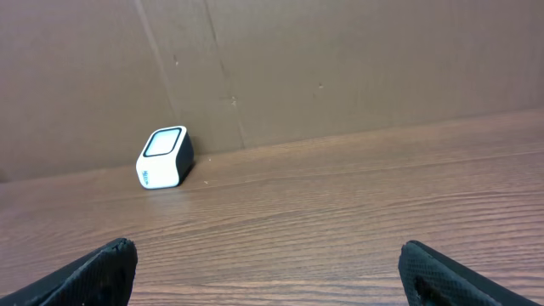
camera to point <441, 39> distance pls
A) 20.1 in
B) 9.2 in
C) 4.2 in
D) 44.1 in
A
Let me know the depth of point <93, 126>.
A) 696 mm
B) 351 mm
A
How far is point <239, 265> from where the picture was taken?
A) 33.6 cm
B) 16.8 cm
A
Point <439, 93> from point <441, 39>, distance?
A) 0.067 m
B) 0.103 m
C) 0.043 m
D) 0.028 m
B
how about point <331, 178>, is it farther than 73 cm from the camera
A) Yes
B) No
B
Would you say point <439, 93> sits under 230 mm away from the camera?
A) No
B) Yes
A
